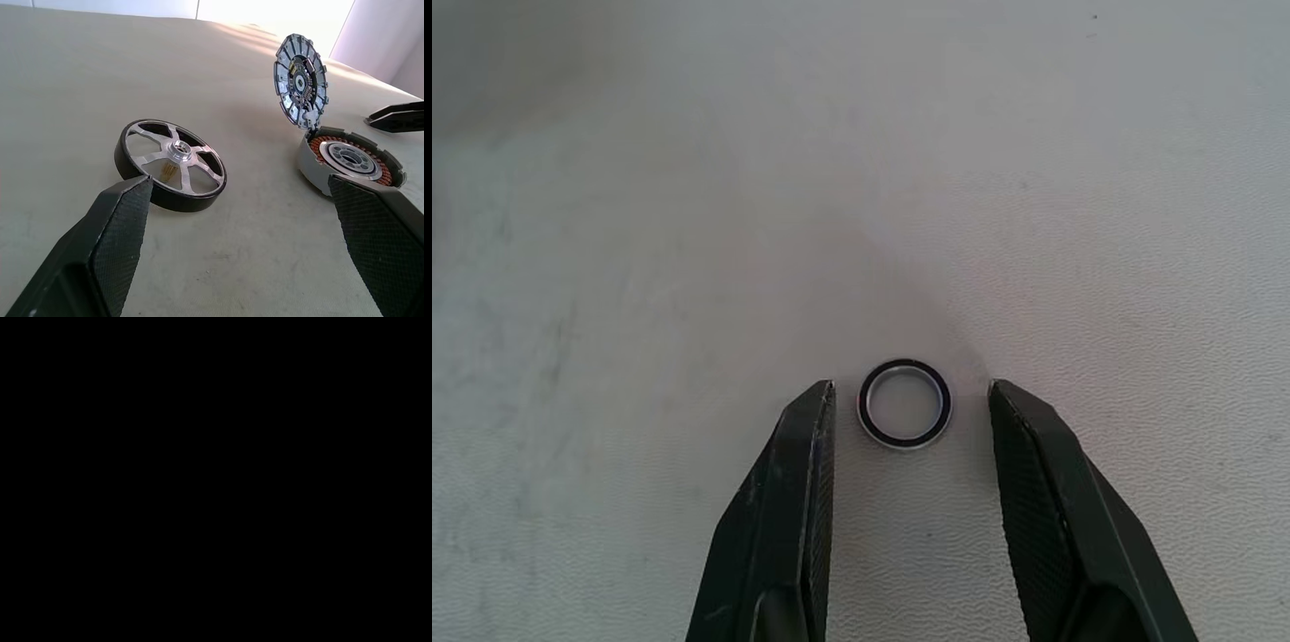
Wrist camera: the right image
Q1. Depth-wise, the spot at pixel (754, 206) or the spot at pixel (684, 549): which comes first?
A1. spot at pixel (684, 549)

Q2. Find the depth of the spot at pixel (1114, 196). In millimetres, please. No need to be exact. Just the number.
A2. 124

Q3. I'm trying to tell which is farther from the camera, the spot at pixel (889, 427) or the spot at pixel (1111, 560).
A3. spot at pixel (889, 427)

